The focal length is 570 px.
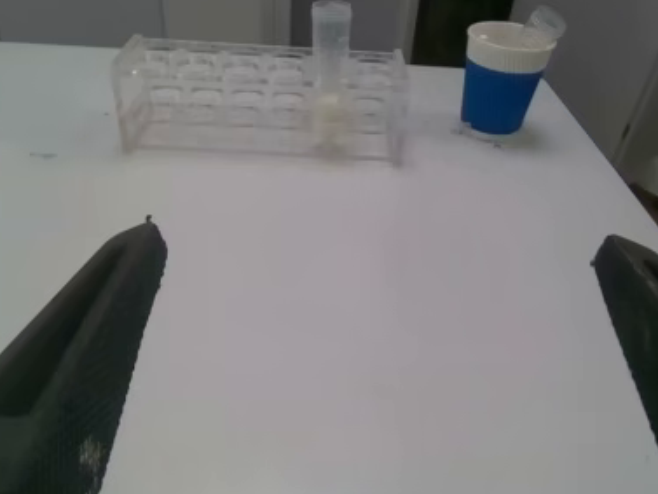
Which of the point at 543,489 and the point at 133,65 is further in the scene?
the point at 133,65

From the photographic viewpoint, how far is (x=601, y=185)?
1.605 ft

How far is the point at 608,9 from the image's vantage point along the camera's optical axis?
1459 mm

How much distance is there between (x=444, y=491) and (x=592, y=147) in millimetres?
405

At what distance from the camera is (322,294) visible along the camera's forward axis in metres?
0.360

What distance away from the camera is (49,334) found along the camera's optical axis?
86 mm

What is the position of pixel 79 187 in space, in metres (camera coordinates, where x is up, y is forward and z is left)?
(0.045, 0.440, 0.193)

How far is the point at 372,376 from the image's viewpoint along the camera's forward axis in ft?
1.020

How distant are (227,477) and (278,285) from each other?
0.134m

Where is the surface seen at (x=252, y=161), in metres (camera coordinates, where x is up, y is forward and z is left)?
(0.072, 0.485, 0.065)

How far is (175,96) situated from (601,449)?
16.04 inches

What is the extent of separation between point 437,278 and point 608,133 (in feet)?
4.914

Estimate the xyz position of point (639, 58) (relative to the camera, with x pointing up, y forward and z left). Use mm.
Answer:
(498, 1509, -823)

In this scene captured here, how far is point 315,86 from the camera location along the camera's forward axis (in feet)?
1.579

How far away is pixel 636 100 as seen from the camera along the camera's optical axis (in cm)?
156.0

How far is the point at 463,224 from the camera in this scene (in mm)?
431

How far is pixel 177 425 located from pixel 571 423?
0.204 m

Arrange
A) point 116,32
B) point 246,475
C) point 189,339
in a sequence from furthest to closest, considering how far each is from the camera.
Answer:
1. point 116,32
2. point 189,339
3. point 246,475

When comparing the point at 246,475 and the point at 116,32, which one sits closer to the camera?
the point at 246,475

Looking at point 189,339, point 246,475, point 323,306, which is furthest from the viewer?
point 323,306

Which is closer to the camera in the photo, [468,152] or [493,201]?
[493,201]

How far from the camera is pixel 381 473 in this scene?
0.868 ft

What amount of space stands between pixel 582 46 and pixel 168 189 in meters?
1.432
